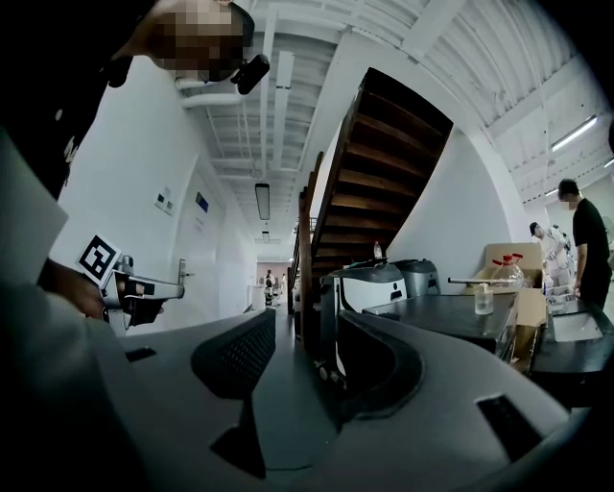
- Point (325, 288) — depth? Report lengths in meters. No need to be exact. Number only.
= 1.2
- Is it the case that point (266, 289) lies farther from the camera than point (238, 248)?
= Yes.
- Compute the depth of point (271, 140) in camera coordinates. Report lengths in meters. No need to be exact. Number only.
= 1.5
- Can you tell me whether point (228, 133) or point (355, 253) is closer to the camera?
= point (228, 133)
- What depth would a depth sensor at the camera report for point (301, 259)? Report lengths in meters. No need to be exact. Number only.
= 2.0
